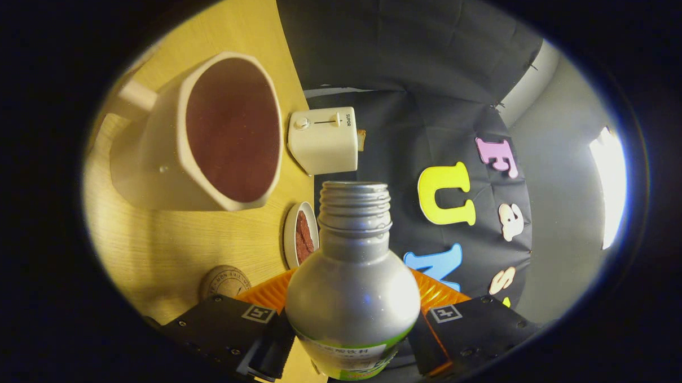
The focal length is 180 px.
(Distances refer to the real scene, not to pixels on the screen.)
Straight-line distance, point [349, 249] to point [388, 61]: 105.5 centimeters.
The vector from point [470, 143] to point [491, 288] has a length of 93.3 centimeters.
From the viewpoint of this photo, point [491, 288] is 59.4 centimeters away.
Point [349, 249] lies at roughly 7.4 centimeters from the camera.
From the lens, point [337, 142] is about 39.8 centimeters away.
